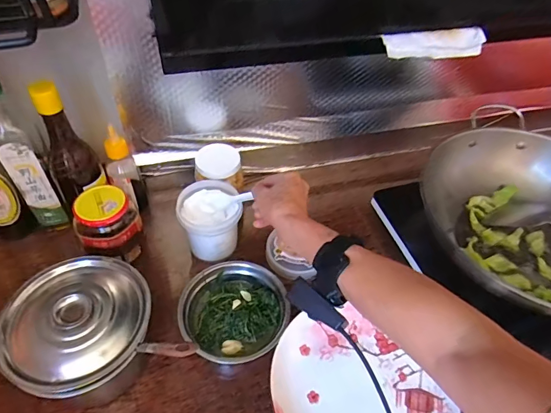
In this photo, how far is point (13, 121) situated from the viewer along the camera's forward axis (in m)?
0.560

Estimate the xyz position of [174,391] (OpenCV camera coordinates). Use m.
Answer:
(-0.129, 0.236, 0.519)

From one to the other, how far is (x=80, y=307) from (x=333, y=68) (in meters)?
0.725

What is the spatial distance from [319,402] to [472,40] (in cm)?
57.8

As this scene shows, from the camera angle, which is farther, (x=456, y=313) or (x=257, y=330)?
(x=257, y=330)

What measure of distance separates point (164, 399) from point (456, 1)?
158.2cm

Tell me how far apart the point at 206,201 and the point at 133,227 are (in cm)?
11.3

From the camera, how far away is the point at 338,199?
809 millimetres

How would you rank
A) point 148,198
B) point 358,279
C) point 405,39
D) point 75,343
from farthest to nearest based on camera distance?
point 148,198, point 405,39, point 75,343, point 358,279

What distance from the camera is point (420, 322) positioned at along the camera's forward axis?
0.331 meters

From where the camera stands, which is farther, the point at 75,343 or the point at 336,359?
the point at 336,359

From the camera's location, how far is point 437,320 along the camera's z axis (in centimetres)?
32.1

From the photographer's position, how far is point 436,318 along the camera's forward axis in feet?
1.056

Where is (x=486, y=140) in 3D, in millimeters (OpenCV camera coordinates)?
(369, -116, 694)

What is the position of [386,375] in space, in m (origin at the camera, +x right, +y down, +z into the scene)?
(0.150, 0.227, 0.539)

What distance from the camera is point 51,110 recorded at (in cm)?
51.6

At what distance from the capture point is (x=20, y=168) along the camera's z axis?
574 mm

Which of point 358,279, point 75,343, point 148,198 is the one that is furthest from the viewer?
point 148,198

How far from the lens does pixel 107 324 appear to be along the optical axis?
0.492 meters

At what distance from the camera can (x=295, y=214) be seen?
1.532 feet

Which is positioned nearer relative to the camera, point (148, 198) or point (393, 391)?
point (393, 391)

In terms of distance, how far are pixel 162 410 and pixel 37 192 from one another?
36.5 centimetres

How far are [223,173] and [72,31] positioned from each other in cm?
29.2
